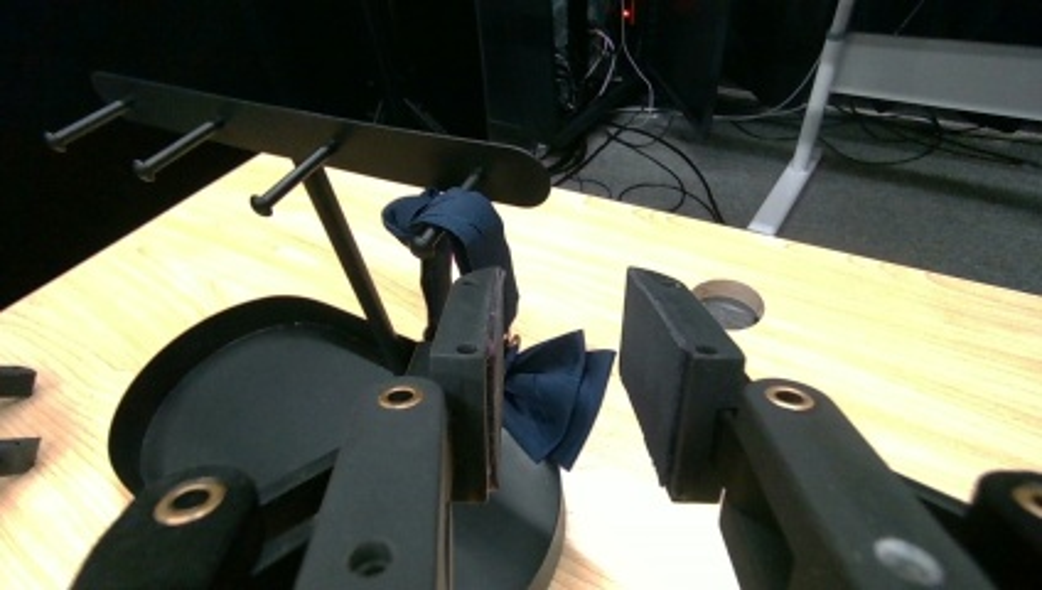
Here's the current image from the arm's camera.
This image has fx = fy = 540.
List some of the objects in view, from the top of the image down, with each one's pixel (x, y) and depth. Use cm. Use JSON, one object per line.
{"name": "white metal desk leg", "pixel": [770, 217], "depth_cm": 135.2}
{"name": "navy blue bow tie", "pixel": [554, 394], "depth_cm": 20.9}
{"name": "black metal jewelry stand", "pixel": [505, 527], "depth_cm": 27.1}

